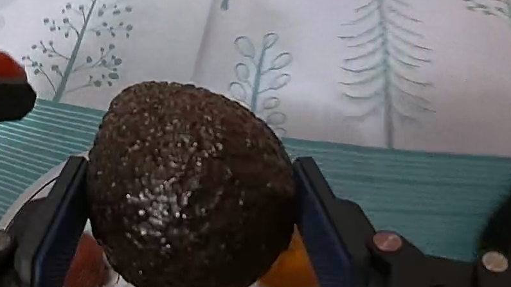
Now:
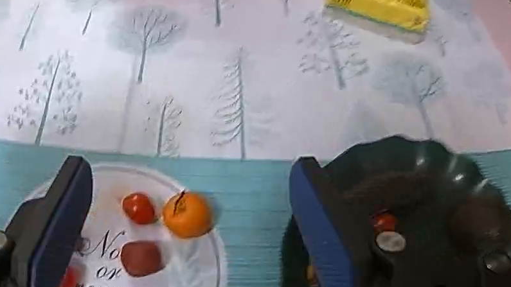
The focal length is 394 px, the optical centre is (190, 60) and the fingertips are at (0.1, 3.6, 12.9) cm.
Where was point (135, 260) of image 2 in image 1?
out of view
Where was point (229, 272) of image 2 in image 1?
out of view
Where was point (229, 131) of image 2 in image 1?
[366, 97]
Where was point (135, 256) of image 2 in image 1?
out of view
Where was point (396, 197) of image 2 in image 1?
out of view
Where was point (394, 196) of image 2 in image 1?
out of view
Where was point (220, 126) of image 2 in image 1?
[353, 88]
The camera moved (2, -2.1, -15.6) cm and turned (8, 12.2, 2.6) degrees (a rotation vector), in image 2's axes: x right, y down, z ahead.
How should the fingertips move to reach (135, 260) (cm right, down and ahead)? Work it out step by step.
Match in image 1: out of view, so can't triangulate
Depth by eye ≈ 27.2 cm
Right of the camera ≈ -4.2 cm
Down from the camera ≈ 15.4 cm
From the fingertips = (right, down, depth) - fingertips = (-4.2, 15.4, 27.2) - (0.1, 3.6, 12.9) = (-4.3, 11.8, 14.3) cm
Between the fingers? no
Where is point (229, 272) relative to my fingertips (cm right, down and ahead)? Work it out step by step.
Match in image 1: out of view, so can't triangulate
Depth by eye ≈ 28.6 cm
Right of the camera ≈ 3.1 cm
Down from the camera ≈ 17.3 cm
From the fingertips = (right, down, depth) - fingertips = (3.1, 17.3, 28.6) - (0.1, 3.6, 12.9) = (3.0, 13.7, 15.7) cm
Between the fingers? no
